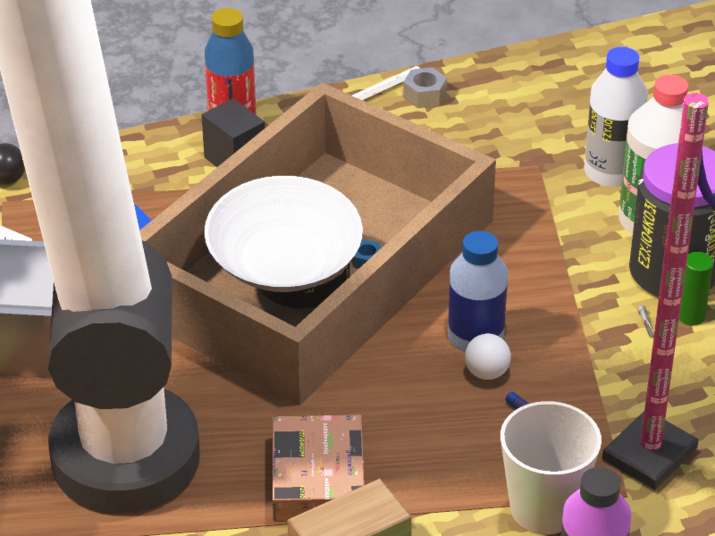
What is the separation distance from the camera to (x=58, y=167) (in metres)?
1.540

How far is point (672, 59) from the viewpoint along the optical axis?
2219mm

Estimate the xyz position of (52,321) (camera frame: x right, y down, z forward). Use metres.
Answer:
(-0.238, 0.041, 1.676)

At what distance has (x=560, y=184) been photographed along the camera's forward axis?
2.069 meters

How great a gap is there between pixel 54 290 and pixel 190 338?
8.41 inches

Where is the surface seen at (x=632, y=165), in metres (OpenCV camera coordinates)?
(0.252, -0.094, 1.969)

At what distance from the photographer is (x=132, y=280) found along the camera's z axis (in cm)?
163.4

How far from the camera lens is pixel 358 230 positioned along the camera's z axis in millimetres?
1901

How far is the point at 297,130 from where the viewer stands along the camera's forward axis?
2036 millimetres

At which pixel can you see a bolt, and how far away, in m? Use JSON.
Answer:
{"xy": [645, 320], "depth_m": 1.919}

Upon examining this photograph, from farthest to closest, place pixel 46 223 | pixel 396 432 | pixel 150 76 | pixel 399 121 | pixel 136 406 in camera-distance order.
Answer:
1. pixel 150 76
2. pixel 399 121
3. pixel 396 432
4. pixel 136 406
5. pixel 46 223

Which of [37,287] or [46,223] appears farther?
[37,287]

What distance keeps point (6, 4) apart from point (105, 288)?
263 mm

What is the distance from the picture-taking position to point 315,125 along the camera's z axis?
206.1 centimetres

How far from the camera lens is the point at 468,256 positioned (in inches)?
72.28

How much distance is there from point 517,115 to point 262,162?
11.52 inches

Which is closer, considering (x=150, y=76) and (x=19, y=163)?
(x=19, y=163)

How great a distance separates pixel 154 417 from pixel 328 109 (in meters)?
0.445

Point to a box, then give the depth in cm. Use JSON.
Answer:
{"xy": [315, 461], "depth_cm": 176.2}
